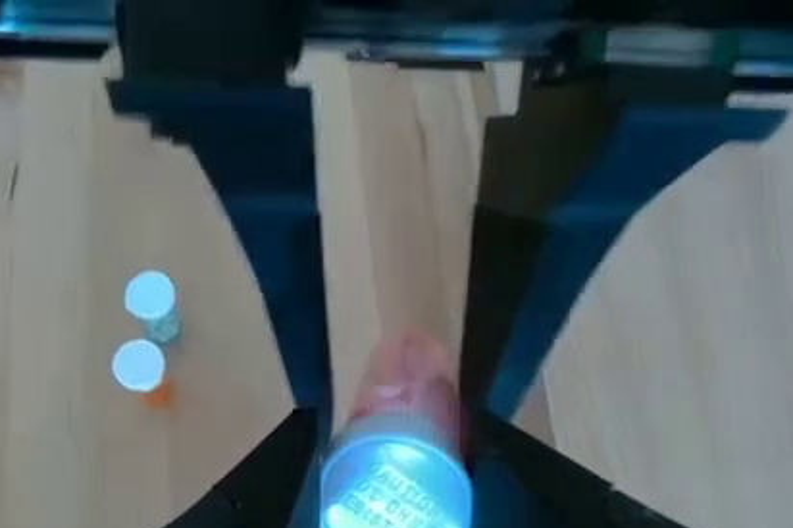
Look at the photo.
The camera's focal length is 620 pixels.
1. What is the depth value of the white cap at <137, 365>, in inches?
13.0
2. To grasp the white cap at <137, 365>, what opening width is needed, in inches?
1.1
